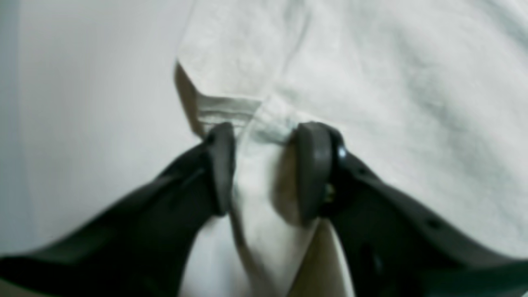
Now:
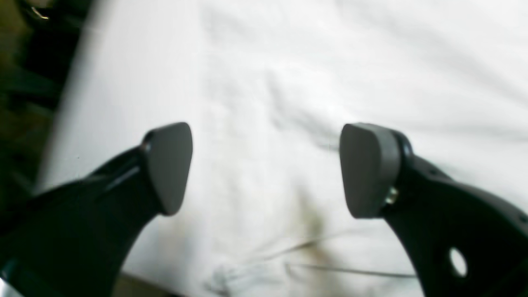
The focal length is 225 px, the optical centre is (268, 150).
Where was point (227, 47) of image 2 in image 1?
out of view
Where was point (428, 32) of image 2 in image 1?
[500, 40]
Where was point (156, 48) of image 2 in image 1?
out of view
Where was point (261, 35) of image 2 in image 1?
out of view
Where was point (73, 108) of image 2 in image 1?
out of view
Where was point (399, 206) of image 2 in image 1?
on the gripper
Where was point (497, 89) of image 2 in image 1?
out of view
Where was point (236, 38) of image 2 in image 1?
out of view
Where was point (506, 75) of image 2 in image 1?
out of view
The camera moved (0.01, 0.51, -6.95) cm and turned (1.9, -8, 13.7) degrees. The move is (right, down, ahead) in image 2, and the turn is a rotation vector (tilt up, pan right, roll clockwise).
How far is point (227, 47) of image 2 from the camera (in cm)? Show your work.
Match in image 1: out of view, so can't triangulate
Depth ≈ 20.9 cm
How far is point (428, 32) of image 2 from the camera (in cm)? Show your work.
Match in image 1: (500, 40)
Lens distortion: too large to triangulate
Depth ≈ 17.6 cm
